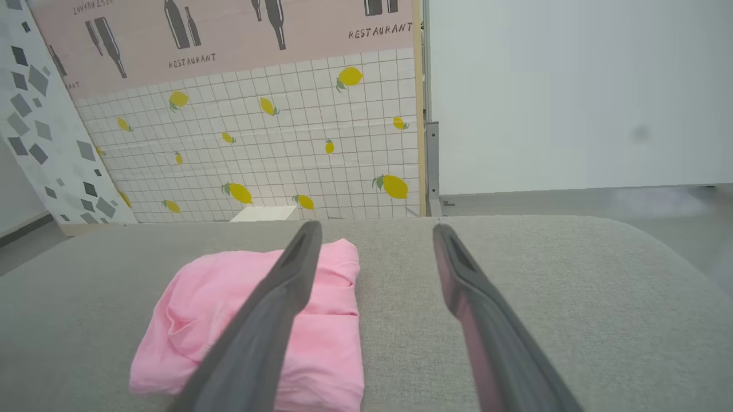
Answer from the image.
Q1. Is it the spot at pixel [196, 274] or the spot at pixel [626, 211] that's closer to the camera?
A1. The spot at pixel [196, 274].

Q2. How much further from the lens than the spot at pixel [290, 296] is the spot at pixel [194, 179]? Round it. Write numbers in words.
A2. One hundred centimetres.

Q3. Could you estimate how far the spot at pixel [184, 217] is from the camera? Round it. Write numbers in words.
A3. One hundred nineteen centimetres.

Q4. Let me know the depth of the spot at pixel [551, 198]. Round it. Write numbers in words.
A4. One hundred four centimetres.

